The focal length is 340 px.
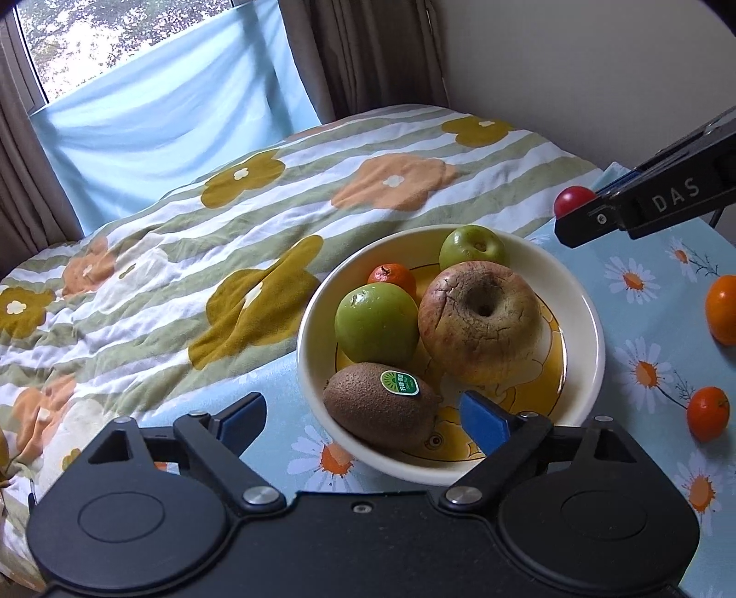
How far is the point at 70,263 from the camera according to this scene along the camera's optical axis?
0.840 metres

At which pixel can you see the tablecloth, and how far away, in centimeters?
(644, 285), 22.7 centimeters

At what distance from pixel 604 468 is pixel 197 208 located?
0.989 m

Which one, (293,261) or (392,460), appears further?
(293,261)

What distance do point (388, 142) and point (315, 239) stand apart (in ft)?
1.549

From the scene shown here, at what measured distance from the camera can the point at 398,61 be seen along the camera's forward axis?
1079 mm

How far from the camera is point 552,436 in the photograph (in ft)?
0.284

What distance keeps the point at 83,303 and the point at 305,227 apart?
66.5cm

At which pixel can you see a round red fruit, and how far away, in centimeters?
(572, 200), 15.6 centimeters

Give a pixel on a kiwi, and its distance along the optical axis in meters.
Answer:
(382,405), 0.169 meters

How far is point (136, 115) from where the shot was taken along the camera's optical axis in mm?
932

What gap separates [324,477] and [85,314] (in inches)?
33.44

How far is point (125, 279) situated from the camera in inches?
28.11

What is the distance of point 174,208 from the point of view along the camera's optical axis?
2.795ft

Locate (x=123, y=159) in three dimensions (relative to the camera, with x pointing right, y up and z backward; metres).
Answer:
(-0.955, 0.638, -1.013)

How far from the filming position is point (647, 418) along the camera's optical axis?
6.42 inches

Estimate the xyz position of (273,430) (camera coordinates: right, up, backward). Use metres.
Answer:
(-0.060, -0.075, -0.219)

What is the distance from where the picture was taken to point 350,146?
88.4 cm

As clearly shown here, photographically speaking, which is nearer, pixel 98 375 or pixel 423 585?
pixel 423 585

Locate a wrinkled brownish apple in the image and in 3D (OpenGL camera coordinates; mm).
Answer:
(480,322), at (60, -1, -167)

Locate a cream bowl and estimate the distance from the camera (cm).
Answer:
(593, 349), 17.4 cm

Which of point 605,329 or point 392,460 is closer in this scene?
point 392,460
